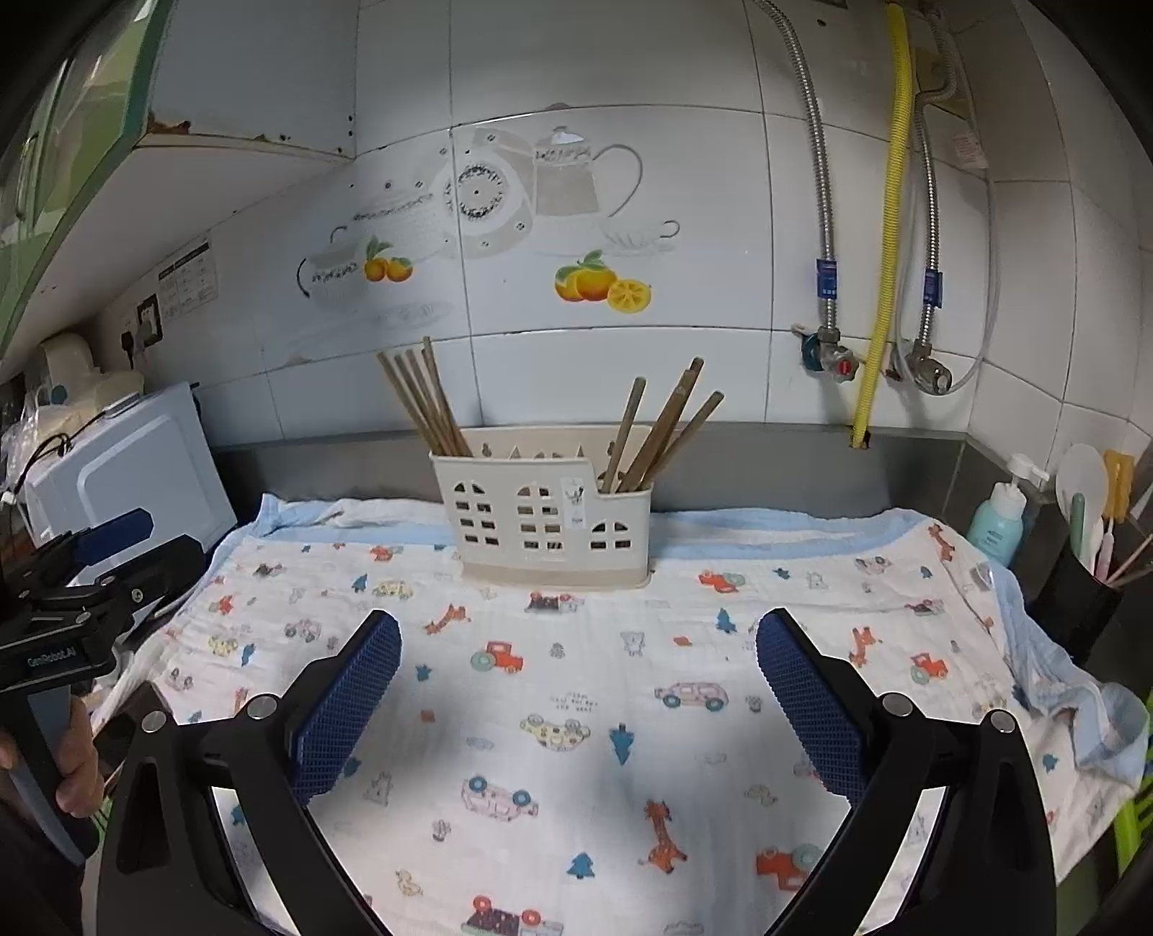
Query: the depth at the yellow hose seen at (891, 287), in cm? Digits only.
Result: 34.2
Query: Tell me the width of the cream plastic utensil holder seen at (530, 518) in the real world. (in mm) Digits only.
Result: 188
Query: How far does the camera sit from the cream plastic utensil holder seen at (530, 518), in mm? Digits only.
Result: 389
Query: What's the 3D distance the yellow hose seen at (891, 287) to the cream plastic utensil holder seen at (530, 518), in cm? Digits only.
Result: 44.2
